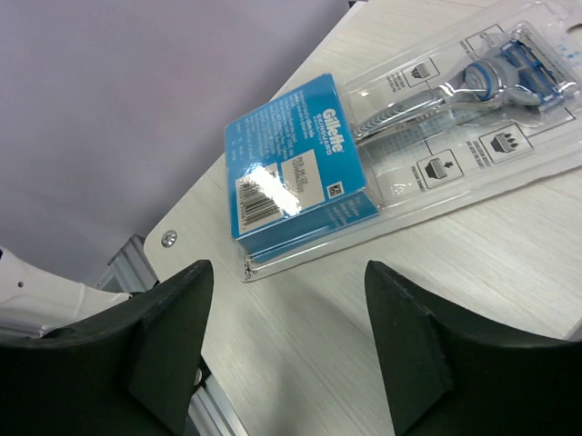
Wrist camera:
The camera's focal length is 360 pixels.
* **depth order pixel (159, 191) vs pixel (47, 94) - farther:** Pixel (159, 191).
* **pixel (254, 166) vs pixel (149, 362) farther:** Pixel (254, 166).
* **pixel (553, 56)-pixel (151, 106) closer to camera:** Pixel (553, 56).
